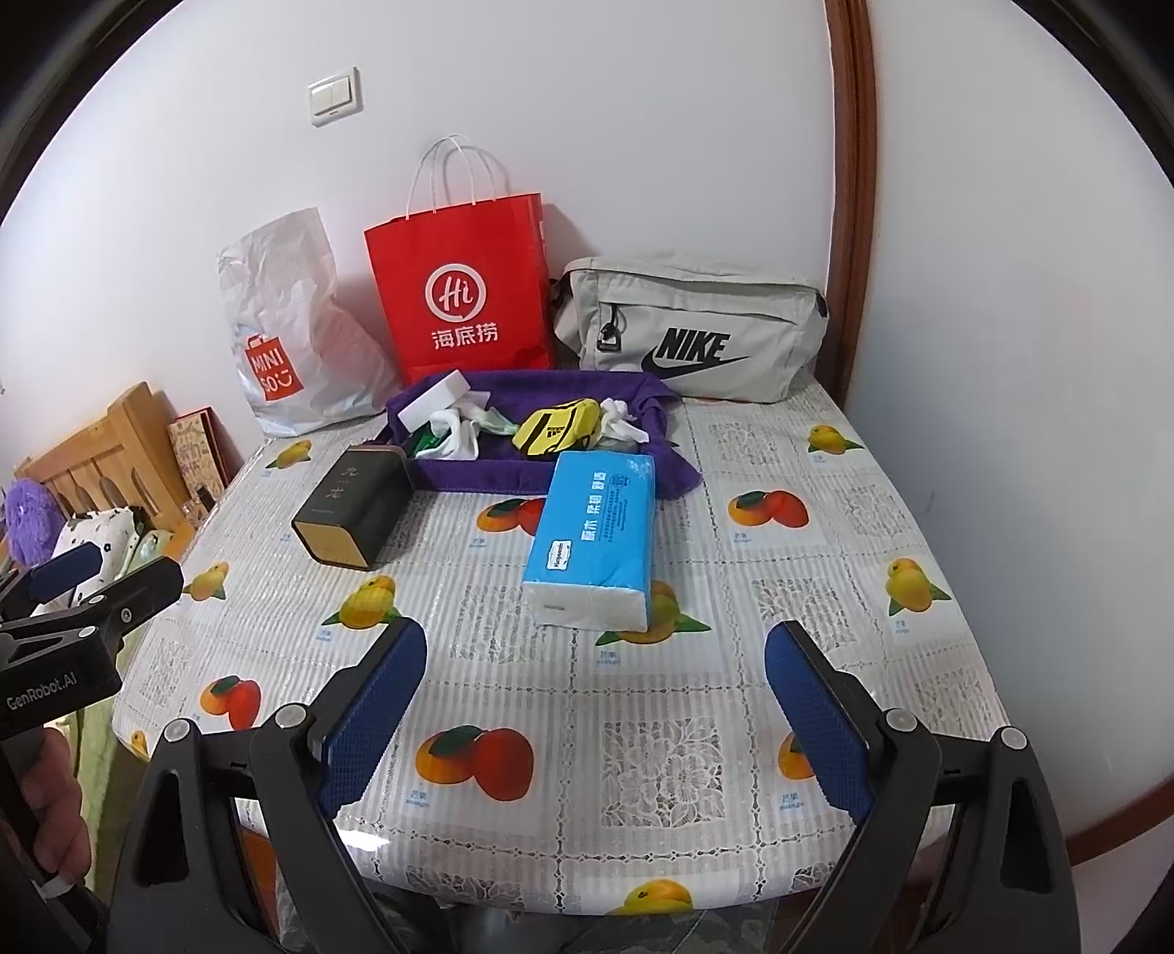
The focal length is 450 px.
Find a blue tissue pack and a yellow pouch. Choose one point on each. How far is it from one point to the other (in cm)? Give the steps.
Blue tissue pack: pixel (599, 536), depth ≈ 33.6 cm
Yellow pouch: pixel (555, 430), depth ≈ 49.9 cm
Gap across the image ≈ 11.5 cm
Depth gap = 49.9 - 33.6 = 16.3 cm
Total distance = √(gap across the image² + depth gap²) = √(11.5² + 16.3²) = 19.9 cm
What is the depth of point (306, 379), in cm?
51.9
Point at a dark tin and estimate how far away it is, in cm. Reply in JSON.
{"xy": [353, 507], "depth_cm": 37.5}
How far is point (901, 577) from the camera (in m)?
0.349
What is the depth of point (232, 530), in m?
0.448
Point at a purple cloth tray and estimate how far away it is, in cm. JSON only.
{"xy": [470, 478], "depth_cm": 46.4}
